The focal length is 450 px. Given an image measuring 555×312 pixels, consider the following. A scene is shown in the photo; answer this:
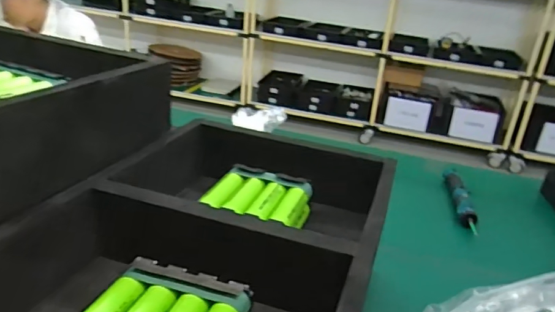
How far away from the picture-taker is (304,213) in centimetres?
68.1

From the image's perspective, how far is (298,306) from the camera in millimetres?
507

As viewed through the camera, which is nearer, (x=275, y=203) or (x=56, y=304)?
(x=56, y=304)

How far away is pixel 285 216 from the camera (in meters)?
0.599

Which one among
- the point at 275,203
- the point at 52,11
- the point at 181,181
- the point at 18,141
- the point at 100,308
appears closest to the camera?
the point at 100,308

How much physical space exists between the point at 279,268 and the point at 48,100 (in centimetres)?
31.0

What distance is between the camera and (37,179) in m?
0.512

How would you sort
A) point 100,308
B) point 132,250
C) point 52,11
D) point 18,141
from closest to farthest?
1. point 100,308
2. point 18,141
3. point 132,250
4. point 52,11

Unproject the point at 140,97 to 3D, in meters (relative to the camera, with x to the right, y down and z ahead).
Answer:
(-0.191, -0.082, 0.651)

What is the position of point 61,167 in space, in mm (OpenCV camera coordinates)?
(-250, 14, 543)

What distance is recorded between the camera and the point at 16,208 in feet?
1.612

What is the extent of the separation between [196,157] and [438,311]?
462 millimetres

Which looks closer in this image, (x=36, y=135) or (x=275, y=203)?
(x=36, y=135)

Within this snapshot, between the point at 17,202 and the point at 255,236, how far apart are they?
0.252m

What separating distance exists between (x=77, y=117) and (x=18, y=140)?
0.271 feet

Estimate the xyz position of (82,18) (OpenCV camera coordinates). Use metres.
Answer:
(-0.681, -0.483, 1.653)

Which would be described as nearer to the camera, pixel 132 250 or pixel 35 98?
pixel 35 98

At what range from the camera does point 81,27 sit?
1660mm

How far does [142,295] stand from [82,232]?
0.466ft

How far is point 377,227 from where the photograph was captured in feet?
1.656

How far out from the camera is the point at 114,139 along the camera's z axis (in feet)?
2.040

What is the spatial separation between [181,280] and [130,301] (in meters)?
0.050

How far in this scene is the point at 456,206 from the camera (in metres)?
0.995
